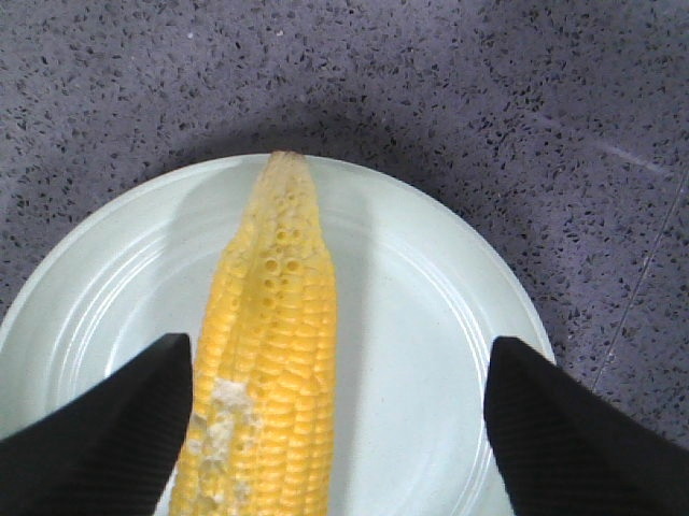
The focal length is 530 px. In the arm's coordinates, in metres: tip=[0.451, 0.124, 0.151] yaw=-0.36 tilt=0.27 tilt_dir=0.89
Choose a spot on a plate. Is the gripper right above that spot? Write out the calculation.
Plate: at (431, 324)
Where the gripper would land: (334, 334)
Error right in the image ~ 0.038 m
Error up in the image ~ -0.007 m
Image right, in the arm's axes = (cos(yaw), sin(yaw)) = (cos(-0.36), sin(-0.36)) = (0.936, -0.352)
Image up, in the arm's axes = (-sin(yaw), cos(yaw)) = (0.352, 0.936)
Move = error right * image right + error up * image up = 0.038 * (0.936, -0.352) + (-0.007) * (0.352, 0.936) = (0.033, -0.020) m
New position = tip + move = (0.451, 0.124) + (0.033, -0.020) = (0.484, 0.104) m
Length of the move = sqrt(0.033**2 + (-0.020)**2) = 0.039 m
Lined up (within 0.02 m)? 0.039 >= 0.02, so no
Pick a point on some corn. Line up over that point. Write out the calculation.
Corn: at (275, 324)
Where the gripper would land: (334, 334)
Error right in the image ~ -0.016 m
Error up in the image ~ 0.003 m
Image right, in the arm's axes = (cos(yaw), sin(yaw)) = (cos(-0.36), sin(-0.36)) = (0.936, -0.352)
Image up, in the arm's axes = (-sin(yaw), cos(yaw)) = (0.352, 0.936)
Move = error right * image right + error up * image up = -0.016 * (0.936, -0.352) + 0.003 * (0.352, 0.936) = (-0.014, 0.008) m
New position = tip + move = (0.451, 0.124) + (-0.014, 0.008) = (0.437, 0.132) m
Length of the move = sqrt((-0.014)**2 + 0.008**2) = 0.016 m
Lined up to begin with (within 0.02 m)? 0.016 < 0.02, so yes
